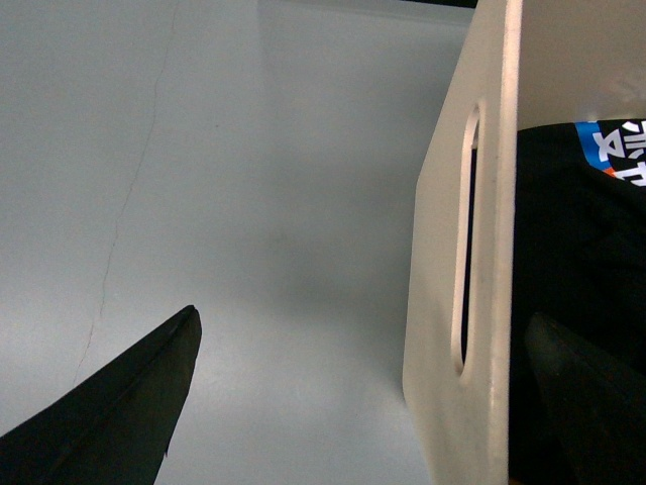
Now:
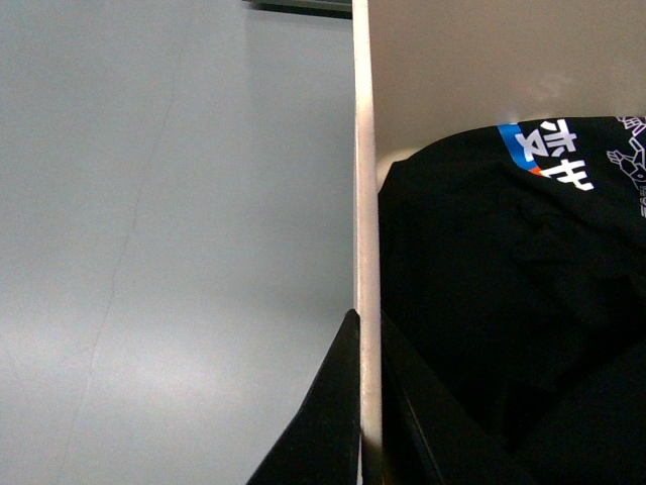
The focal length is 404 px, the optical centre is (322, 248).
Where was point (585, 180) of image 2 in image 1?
out of view
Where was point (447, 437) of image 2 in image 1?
on the gripper
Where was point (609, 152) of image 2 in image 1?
out of view
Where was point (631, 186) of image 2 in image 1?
out of view
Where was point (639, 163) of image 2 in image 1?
out of view
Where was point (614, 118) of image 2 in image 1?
out of view
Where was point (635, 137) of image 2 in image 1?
out of view
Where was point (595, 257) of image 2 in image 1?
out of view
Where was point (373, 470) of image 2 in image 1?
on the gripper
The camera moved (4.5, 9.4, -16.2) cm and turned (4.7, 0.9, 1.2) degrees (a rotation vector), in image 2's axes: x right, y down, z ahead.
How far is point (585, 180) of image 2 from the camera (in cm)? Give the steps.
Same point in image 1: out of view, so can't triangulate
Estimated depth ≈ 24.9 cm
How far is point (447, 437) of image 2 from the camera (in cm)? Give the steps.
Same point in image 1: it moves with the camera, so can't triangulate
Estimated depth ≈ 6.1 cm
